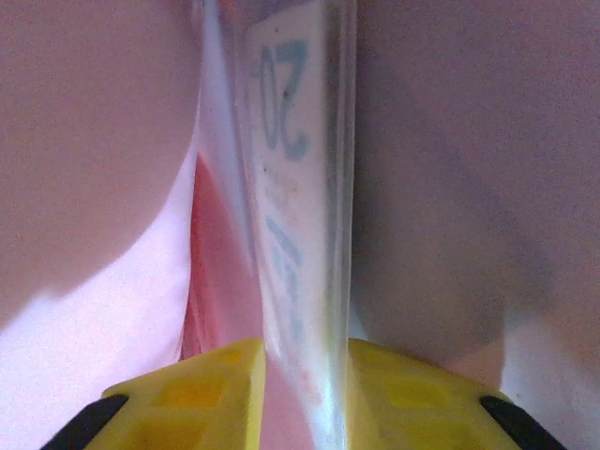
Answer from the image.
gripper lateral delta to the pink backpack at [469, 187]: 1.0 in right
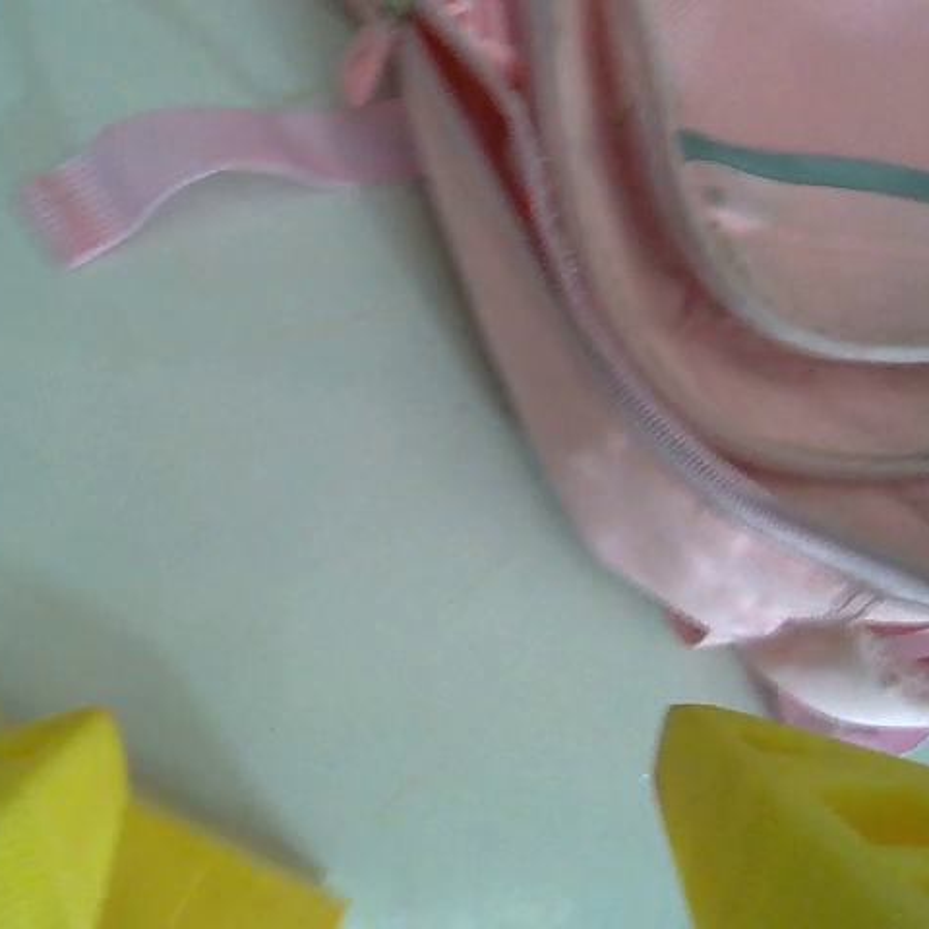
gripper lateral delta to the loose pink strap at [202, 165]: 2.1 in left
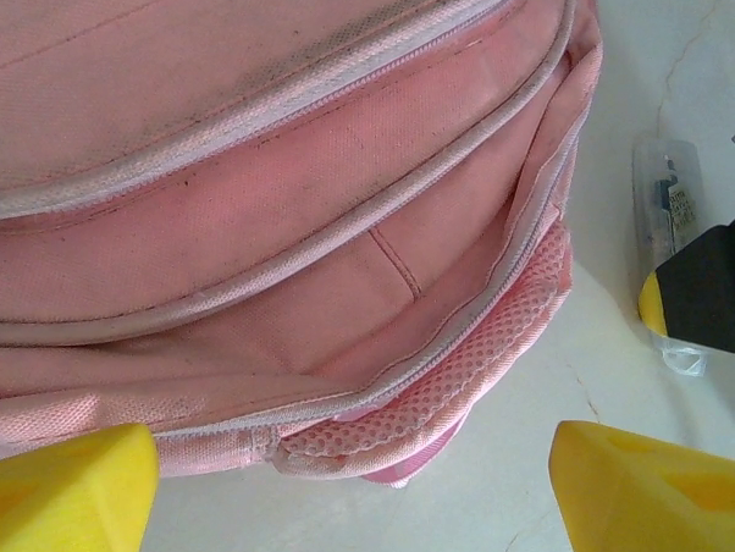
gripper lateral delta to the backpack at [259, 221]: 1.0 in left
